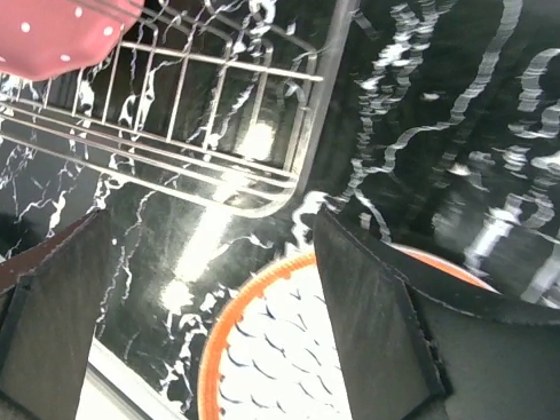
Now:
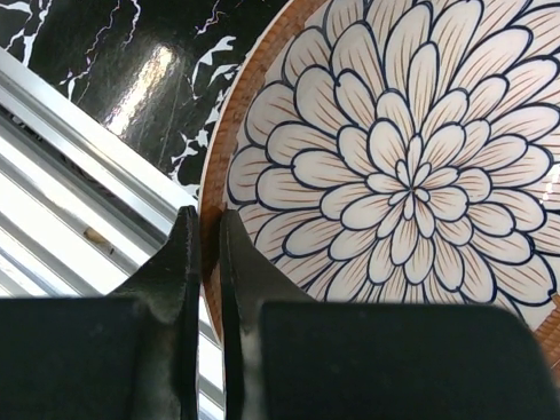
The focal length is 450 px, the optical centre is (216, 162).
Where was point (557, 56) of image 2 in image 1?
hidden
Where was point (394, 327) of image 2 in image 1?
on the gripper
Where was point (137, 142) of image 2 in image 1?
[138, 368]
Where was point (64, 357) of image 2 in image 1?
on the gripper
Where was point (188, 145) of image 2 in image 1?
[171, 372]
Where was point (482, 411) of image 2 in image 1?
on the gripper
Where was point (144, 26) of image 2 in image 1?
[135, 287]
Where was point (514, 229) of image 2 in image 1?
out of view
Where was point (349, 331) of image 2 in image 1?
on the gripper
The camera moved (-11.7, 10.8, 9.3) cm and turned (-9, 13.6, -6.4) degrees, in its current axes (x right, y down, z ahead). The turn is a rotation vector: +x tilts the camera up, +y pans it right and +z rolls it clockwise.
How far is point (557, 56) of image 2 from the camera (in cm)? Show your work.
In image 1: hidden, so can't triangulate
Depth ≈ 17.8 cm
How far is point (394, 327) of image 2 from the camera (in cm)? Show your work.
In image 1: it moves with the camera, so can't triangulate
Depth ≈ 3.3 cm
